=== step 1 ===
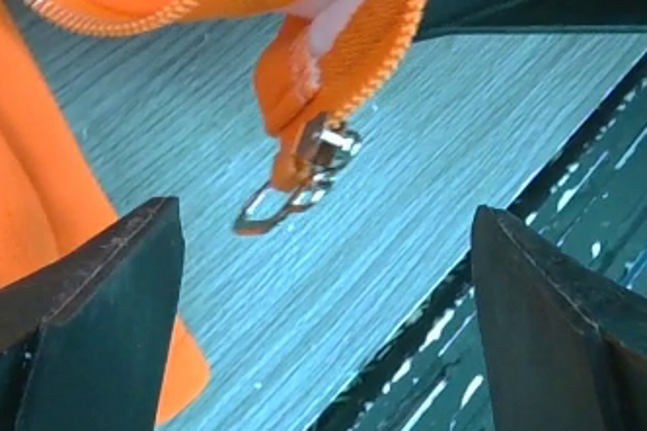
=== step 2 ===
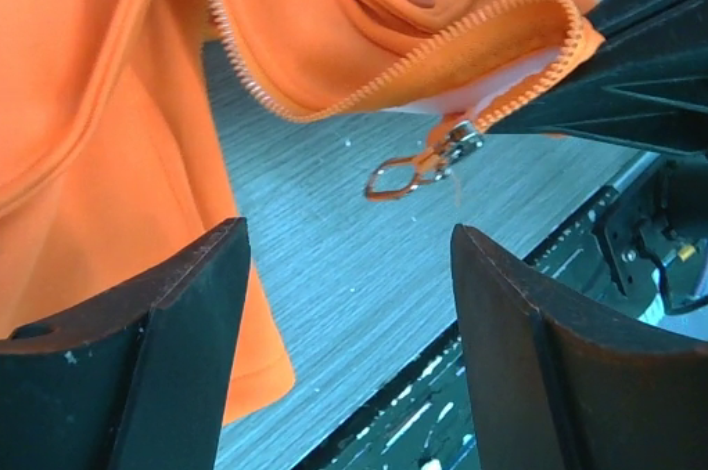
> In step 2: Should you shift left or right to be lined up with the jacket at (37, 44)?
Left for the jacket at (37, 44).
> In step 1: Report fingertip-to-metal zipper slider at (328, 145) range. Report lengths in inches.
Close to 0.8 inches.
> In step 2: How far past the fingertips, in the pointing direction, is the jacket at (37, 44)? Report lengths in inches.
Approximately 1.7 inches.
